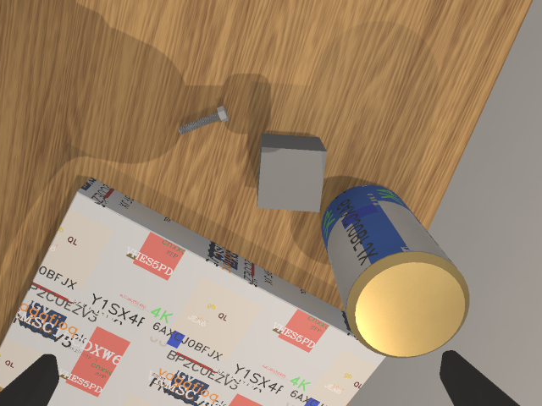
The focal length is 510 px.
The fingertips would draw even with the block at [290, 172] after a forward move of 20.8 cm.
To be in line with the can at [392, 274], the fingertips should slide 7.4 cm to the right.
Aiming the tool tip at the bolt at [205, 121] without moving forward requires 3.0 cm to the left and 1.6 cm up.
To line up with the box at [173, 320], the gripper must shift left.
The sideways correction needed to align the end effector with the block at [290, 172] is 2.8 cm to the right.
